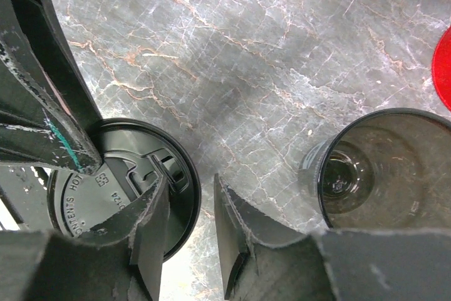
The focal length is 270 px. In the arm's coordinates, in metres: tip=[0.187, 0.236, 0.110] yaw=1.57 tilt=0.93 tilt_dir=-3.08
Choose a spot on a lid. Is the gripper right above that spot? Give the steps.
Lid: pixel (143, 153)
Where the gripper would land: (191, 181)
Gap right in the image ≈ -0.027 m
Gap up in the image ≈ 0.016 m
Image right, in the arm's axes = (cos(yaw), sin(yaw)) = (cos(1.57), sin(1.57)) = (0.001, 1.000)
Image up, in the arm's axes = (-sin(yaw), cos(yaw)) = (-1.000, 0.001)
Move = gap right · image right + gap up · image up = -0.027 · (0.001, 1.000) + 0.016 · (-1.000, 0.001) = (-0.016, -0.027) m
Goal = tip + move = (0.187, 0.236) + (-0.016, -0.027) = (0.171, 0.209) m
Distance to move = √((-0.016)² + (-0.027)²) = 0.031 m
Lined up (within 0.02 m)? 0.031 ≥ 0.02, so no
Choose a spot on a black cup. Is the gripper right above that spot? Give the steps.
Black cup: pixel (380, 172)
Where the gripper would land: (191, 181)
Gap right in the image ≈ 0.149 m
Gap up in the image ≈ 0.002 m
Image right, in the arm's axes = (cos(yaw), sin(yaw)) = (cos(1.57), sin(1.57)) = (0.001, 1.000)
Image up, in the arm's axes = (-sin(yaw), cos(yaw)) = (-1.000, 0.001)
Move = gap right · image right + gap up · image up = 0.149 · (0.001, 1.000) + 0.002 · (-1.000, 0.001) = (-0.002, 0.149) m
Goal = tip + move = (0.187, 0.236) + (-0.002, 0.149) = (0.185, 0.385) m
Distance to move = √((-0.002)² + 0.149²) = 0.149 m
Lined up (within 0.02 m)? 0.149 ≥ 0.02, so no
